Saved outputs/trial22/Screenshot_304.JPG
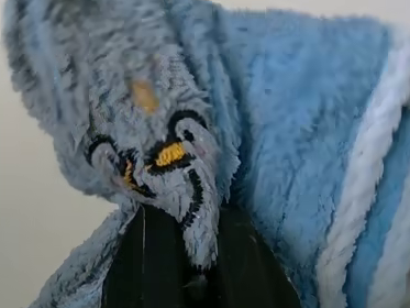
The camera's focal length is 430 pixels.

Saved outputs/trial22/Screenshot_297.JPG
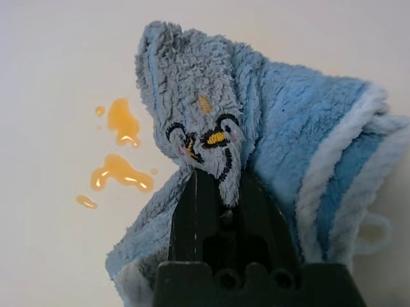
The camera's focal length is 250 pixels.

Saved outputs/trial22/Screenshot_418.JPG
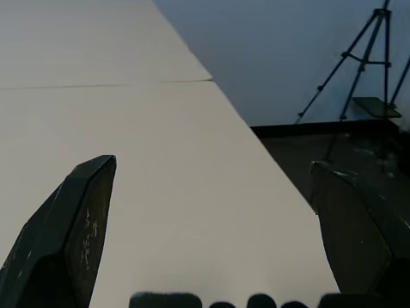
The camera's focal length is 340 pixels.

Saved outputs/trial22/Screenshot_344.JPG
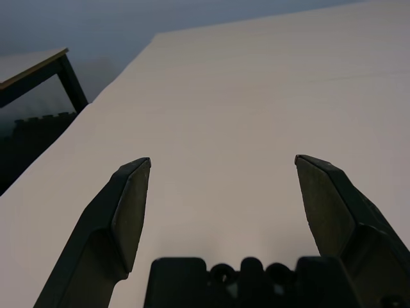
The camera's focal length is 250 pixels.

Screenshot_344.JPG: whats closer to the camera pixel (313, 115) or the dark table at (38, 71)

pixel (313, 115)

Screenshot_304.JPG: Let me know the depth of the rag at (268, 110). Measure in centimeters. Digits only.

12.1

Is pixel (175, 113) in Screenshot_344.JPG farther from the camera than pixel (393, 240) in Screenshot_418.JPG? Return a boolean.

True

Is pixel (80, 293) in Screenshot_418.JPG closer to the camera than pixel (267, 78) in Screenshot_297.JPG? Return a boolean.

True

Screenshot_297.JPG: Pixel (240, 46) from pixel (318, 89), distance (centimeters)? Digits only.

4.2

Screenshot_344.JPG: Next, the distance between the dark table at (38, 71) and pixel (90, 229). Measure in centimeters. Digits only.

110.7

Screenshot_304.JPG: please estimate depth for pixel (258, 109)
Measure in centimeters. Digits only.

12.2

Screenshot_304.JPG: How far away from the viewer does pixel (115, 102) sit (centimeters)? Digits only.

10.9

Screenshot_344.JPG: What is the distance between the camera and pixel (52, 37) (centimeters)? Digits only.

111.9

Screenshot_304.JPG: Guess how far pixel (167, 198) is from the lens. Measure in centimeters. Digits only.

10.4

